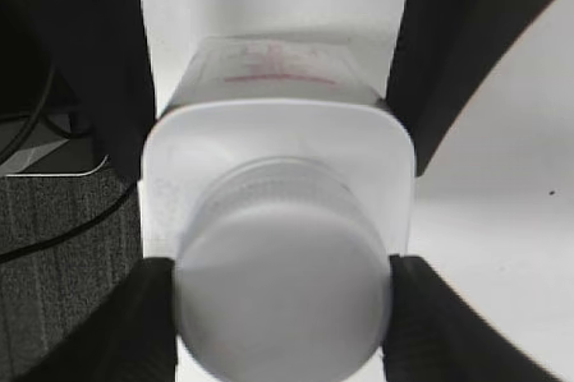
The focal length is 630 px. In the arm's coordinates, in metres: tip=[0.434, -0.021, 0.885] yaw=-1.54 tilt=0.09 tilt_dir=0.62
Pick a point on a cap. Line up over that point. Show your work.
Cap: pixel (283, 307)
Going straight down, the gripper lands at: (283, 305)
Offset right in the picture ≈ 0.000 m
Offset up in the picture ≈ 0.005 m
Picture right, in the arm's axes = (cos(yaw), sin(yaw)) = (cos(-1.54), sin(-1.54)) = (0.031, -1.000)
Picture up, in the arm's axes = (-sin(yaw), cos(yaw)) = (1.000, 0.031)
Move = offset right * picture right + offset up * picture up = 0.000 * (0.031, -1.000) + 0.005 * (1.000, 0.031) = (0.005, 0.000) m
Target = tip + move = (0.434, -0.021) + (0.005, 0.000) = (0.439, -0.021) m
Length of the move = sqrt(0.005^2 + 0.000^2) = 0.005 m
Lined up before the move (within 0.02 m)? 0.005 < 0.02, so yes
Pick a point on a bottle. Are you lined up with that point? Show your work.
Bottle: pixel (280, 133)
Going straight down, the gripper lands at: (283, 305)
Offset right in the picture ≈ -0.001 m
Offset up in the picture ≈ 0.029 m
Picture right, in the arm's axes = (cos(yaw), sin(yaw)) = (cos(-1.54), sin(-1.54)) = (0.031, -1.000)
Picture up, in the arm's axes = (-sin(yaw), cos(yaw)) = (1.000, 0.031)
Move = offset right * picture right + offset up * picture up = -0.001 * (0.031, -1.000) + 0.029 * (1.000, 0.031) = (0.029, 0.002) m
Target = tip + move = (0.434, -0.021) + (0.029, 0.002) = (0.463, -0.019) m
Length of the move = sqrt(0.029^2 + 0.002^2) = 0.029 m
Lined up (within 0.02 m)? 0.029 >= 0.02, so no
